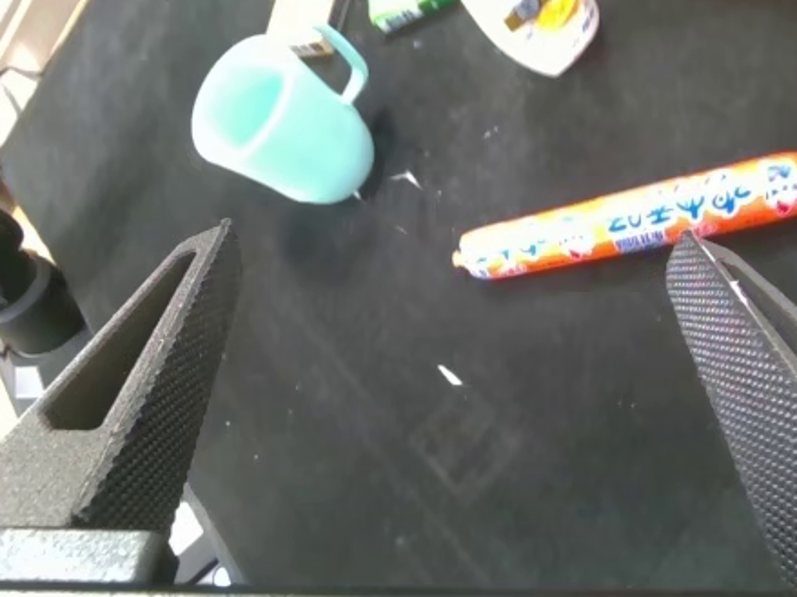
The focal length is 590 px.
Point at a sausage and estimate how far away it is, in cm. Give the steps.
Position in the image: (643, 218)
Endpoints: (636, 187), (651, 246)
Span in pixels = √((651 - 636)² + (246 - 187)²) = 61 px
Actual span ≈ 2.9 cm
Distance = focal length × actual span / span in pixels = 590 × 2.9 / 61 = 28.0 cm
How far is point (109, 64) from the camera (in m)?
0.658
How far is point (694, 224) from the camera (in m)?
0.265
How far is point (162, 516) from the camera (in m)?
0.087
